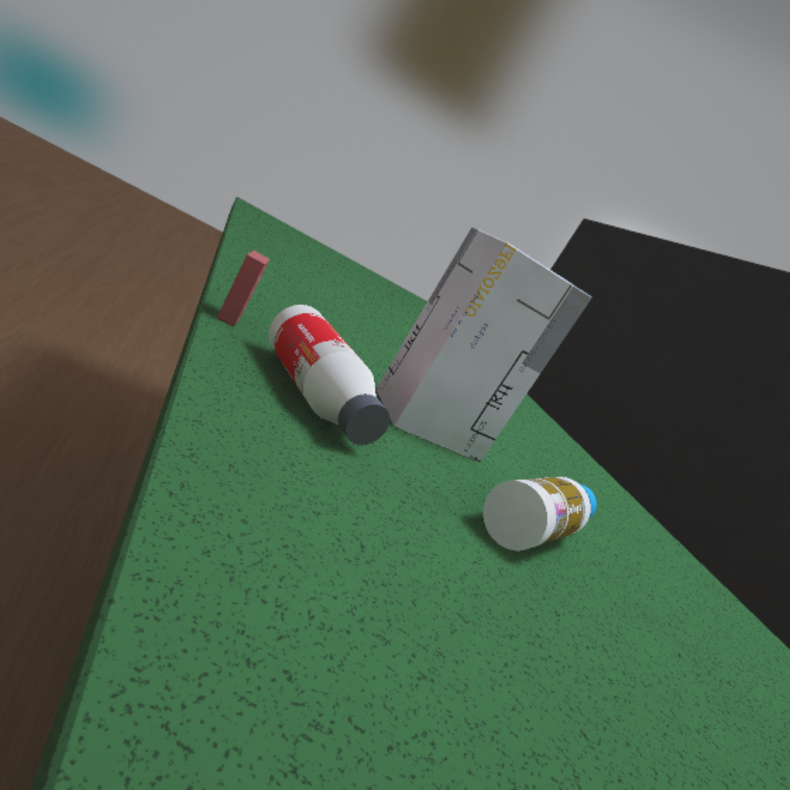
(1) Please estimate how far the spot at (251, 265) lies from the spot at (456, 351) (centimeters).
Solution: 17
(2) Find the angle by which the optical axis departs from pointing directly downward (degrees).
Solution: 75
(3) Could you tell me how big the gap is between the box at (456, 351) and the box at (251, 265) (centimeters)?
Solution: 13
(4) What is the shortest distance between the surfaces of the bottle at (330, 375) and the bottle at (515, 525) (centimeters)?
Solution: 8
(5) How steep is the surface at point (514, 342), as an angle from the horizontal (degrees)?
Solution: 90
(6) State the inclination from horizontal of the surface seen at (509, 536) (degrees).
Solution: 90
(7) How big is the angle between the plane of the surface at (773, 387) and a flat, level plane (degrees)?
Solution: 90
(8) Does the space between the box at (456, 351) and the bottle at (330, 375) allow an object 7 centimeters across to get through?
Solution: no
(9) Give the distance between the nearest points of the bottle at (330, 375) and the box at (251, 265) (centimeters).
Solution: 3
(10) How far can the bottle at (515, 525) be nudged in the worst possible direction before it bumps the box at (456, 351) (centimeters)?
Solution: 6
